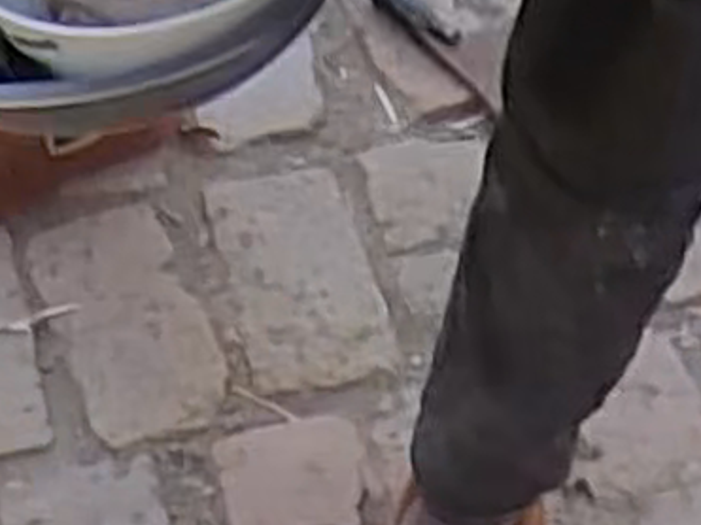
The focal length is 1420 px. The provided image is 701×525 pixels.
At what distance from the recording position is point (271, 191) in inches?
47.40

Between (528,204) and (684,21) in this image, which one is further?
(528,204)

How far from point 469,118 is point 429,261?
15.6cm

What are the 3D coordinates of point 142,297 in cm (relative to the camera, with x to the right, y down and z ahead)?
(-16.3, 2.7, 110.7)

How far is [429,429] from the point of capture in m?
0.89

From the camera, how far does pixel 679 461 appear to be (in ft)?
3.36

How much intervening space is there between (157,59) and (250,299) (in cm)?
73.1

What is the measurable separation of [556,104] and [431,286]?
0.54 m

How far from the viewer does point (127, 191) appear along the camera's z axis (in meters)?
1.20

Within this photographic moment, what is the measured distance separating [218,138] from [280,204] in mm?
93

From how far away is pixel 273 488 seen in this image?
99.6 cm

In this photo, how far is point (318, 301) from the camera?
1114 millimetres

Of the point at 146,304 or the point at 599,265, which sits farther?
the point at 146,304

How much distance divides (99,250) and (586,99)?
635 millimetres

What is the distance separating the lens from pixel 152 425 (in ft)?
3.40

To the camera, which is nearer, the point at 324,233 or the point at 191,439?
the point at 191,439

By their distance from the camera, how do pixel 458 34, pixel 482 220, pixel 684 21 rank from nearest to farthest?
pixel 684 21, pixel 482 220, pixel 458 34

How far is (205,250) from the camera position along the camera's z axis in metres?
1.15

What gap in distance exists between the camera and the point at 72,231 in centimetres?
116.0

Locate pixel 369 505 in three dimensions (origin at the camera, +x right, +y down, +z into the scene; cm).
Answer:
(1.3, 16.8, 99.5)

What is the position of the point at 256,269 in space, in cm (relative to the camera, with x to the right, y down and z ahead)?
(-7.6, 0.5, 113.8)

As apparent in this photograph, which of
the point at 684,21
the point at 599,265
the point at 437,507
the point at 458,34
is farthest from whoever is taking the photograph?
the point at 458,34

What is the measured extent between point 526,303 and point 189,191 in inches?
20.68
